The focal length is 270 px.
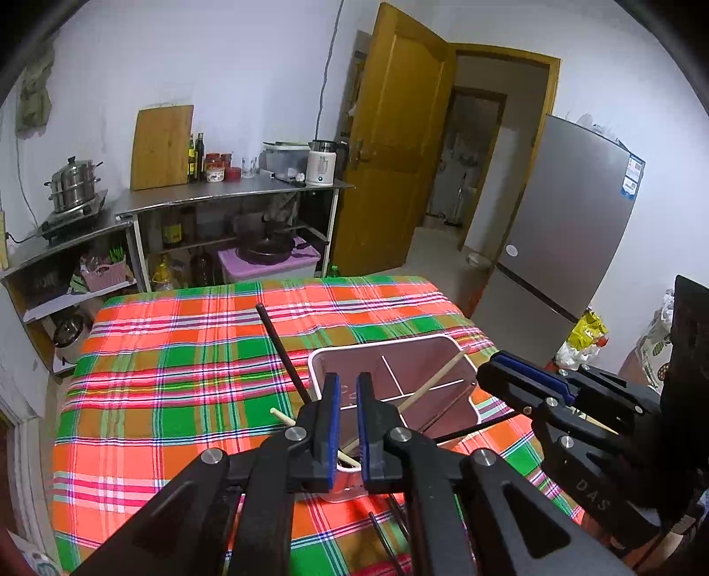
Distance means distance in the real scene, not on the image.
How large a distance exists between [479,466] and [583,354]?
4.810 feet

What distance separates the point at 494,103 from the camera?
2.194 meters

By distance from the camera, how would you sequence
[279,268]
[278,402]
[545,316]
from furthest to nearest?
1. [279,268]
2. [545,316]
3. [278,402]

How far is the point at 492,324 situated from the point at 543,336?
0.933 ft

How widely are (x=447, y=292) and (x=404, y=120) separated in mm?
1375

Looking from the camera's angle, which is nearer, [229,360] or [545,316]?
[229,360]

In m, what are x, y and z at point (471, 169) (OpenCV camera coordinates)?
(1.764, -2.081, 3.351)

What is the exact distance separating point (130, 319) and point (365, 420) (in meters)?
0.500

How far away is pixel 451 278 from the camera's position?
2391 millimetres

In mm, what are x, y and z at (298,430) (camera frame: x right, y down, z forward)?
(-17, 39, 81)

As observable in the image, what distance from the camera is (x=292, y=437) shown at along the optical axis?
0.078 metres

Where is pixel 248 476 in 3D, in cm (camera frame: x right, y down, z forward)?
(-2.9, 4.7, 6.2)

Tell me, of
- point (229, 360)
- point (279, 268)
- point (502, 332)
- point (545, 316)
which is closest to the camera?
point (229, 360)

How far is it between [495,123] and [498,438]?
3545mm

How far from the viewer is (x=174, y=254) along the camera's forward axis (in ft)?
4.207

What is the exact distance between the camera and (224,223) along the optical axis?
1381 millimetres

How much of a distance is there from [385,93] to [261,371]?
165.5 centimetres

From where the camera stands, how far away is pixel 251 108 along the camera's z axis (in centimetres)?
114.9

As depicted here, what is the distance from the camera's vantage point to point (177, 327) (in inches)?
15.38

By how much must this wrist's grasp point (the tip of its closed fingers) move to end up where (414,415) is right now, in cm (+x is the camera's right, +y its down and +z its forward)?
(6.2, 6.8, 11.8)

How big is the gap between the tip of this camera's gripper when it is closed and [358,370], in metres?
0.121

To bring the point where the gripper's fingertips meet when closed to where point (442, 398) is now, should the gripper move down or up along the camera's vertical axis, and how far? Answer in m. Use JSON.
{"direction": "down", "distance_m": 0.053}

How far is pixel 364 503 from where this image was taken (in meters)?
0.241

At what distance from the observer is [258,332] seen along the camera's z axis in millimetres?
413

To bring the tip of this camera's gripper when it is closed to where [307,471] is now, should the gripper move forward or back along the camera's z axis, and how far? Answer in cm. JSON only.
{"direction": "back", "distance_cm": 6.2}

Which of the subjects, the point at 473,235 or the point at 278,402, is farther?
the point at 473,235

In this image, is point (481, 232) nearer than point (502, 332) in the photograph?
No
